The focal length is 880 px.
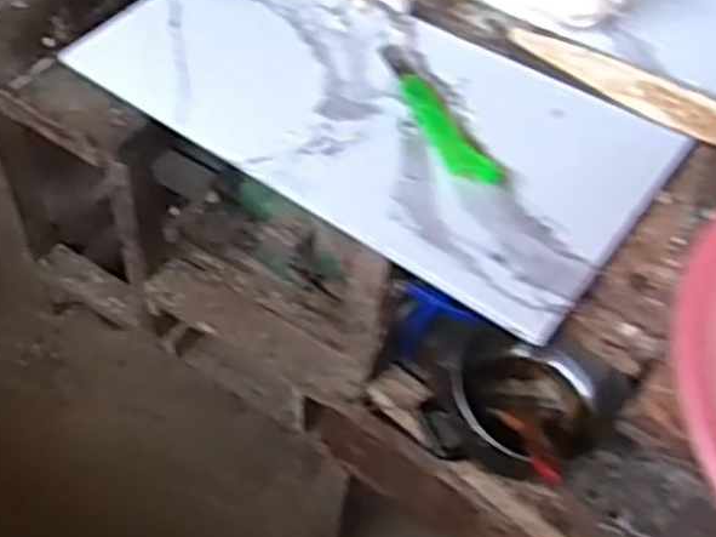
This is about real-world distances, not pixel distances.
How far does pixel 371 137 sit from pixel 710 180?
27.9 centimetres

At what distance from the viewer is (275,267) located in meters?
1.20

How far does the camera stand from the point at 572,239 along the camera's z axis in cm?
69.0

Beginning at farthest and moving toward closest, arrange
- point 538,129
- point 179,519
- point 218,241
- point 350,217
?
point 179,519, point 218,241, point 538,129, point 350,217

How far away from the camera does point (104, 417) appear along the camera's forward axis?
4.901ft

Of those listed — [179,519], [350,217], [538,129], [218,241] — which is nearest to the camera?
[350,217]

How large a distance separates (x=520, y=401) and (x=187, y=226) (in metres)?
0.57

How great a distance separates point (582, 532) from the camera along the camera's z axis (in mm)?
906

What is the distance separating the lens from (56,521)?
4.612ft

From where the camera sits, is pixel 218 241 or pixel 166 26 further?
pixel 218 241

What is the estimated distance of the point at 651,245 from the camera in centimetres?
71.0

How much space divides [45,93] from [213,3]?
0.36 metres

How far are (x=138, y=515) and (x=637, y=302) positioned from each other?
1.01 metres

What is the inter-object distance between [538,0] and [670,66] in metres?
0.14

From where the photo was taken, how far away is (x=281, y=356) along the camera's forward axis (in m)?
1.20

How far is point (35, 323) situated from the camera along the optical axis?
61.66 inches

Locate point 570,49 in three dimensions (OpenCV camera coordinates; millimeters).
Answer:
(182, -190, 774)

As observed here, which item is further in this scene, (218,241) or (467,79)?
(218,241)

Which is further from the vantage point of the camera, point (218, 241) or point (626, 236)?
point (218, 241)

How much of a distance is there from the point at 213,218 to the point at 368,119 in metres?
0.57

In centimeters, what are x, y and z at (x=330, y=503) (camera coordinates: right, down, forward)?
(-4.3, 35.6, 132.6)

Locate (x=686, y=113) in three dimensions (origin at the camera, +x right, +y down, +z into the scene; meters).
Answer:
(0.273, -0.130, 0.755)

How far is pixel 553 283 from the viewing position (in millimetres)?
659
